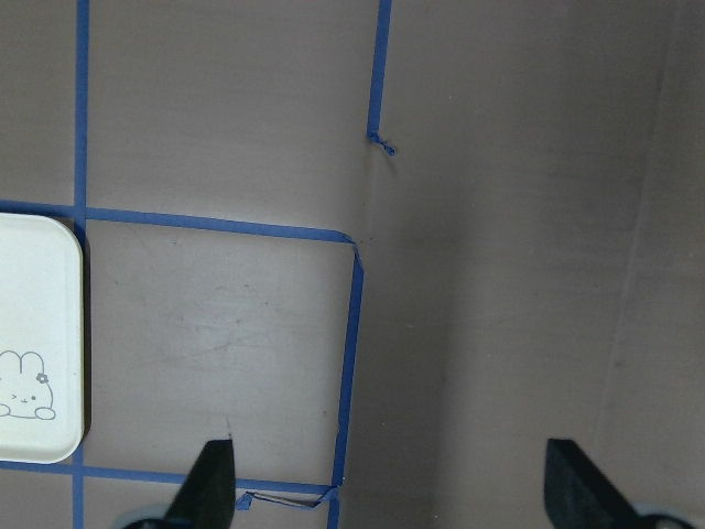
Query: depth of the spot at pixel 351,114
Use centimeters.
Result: Around 42.5 centimeters
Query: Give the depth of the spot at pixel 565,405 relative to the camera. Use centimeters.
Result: Around 47.2 centimeters
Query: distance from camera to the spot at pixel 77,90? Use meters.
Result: Around 0.417 meters
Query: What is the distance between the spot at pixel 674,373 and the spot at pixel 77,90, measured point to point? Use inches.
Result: Around 22.7 inches
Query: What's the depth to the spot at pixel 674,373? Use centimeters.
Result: Around 47.0 centimeters
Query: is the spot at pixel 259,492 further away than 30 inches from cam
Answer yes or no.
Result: No
